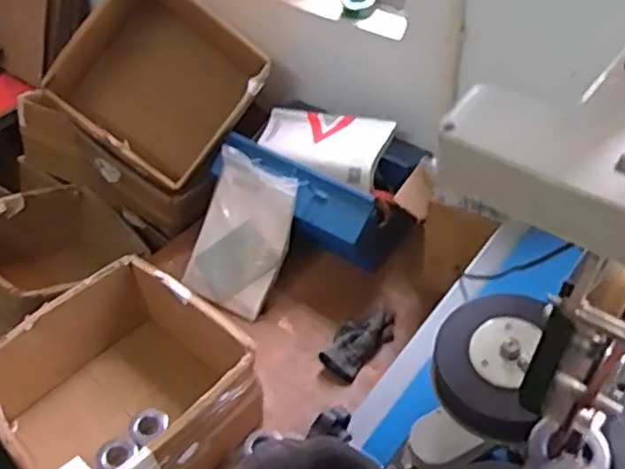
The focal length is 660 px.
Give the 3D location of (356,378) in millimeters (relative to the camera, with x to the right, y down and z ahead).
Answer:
(72, 237, 1094)

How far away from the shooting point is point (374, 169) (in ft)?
3.864

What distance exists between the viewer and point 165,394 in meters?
1.151

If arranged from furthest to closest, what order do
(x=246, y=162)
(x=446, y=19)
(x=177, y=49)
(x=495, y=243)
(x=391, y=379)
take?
(x=177, y=49) > (x=246, y=162) > (x=446, y=19) > (x=495, y=243) > (x=391, y=379)

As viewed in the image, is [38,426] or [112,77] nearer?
[38,426]

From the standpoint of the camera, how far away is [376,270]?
4.140 feet

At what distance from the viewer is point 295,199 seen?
1.152 metres

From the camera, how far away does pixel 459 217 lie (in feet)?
3.585

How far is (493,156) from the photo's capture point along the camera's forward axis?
30.6cm

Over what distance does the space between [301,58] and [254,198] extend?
34.8cm

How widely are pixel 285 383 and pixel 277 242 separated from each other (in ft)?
0.817

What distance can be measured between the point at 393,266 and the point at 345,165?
8.83 inches

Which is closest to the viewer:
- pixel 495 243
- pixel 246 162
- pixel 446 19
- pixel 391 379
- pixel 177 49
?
pixel 391 379

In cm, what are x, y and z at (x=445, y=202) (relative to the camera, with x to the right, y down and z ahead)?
(21.8, -5.3, 109.9)

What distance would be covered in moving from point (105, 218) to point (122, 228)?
0.046m

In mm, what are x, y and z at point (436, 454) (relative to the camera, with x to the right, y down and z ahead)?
(123, 219, 665)

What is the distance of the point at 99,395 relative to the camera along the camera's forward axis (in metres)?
1.102

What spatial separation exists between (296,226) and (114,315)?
35.6 centimetres

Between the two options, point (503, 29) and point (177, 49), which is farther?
point (177, 49)

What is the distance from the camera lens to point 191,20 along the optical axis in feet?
4.310

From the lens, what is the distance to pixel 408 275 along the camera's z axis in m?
1.251

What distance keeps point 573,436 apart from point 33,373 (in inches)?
32.04

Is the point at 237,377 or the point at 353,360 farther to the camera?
the point at 353,360
